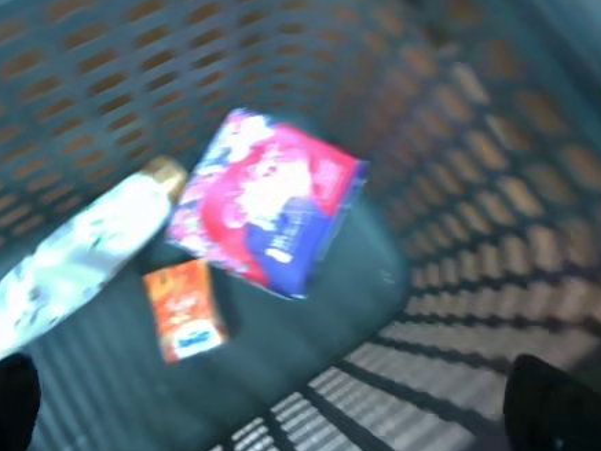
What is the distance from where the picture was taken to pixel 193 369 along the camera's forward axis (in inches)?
14.61

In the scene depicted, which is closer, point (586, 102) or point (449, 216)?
point (586, 102)

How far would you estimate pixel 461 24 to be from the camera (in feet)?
0.79

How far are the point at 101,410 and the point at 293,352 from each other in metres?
0.17

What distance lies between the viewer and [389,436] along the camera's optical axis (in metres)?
0.23

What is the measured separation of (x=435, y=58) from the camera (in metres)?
0.27

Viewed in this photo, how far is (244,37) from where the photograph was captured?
308mm

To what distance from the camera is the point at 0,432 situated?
0.08m

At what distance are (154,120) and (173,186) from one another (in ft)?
0.20

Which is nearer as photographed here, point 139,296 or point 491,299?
point 491,299

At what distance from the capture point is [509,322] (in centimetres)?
26.5

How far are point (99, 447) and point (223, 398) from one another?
0.10 m

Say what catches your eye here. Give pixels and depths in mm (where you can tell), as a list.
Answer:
- mesh basket (510, 154)
- pink-red pack (263, 201): 352 mm
- small orange packet (183, 308): 353 mm
- silvery pouch (72, 255): 330 mm

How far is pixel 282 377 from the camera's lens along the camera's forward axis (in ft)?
1.25

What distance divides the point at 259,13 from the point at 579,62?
190 mm

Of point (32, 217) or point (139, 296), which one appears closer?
point (32, 217)

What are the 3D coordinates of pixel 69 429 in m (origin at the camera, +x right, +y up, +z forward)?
(-0.187, -0.165, 0.345)

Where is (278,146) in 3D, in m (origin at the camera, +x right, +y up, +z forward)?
(-0.019, 0.065, 0.365)
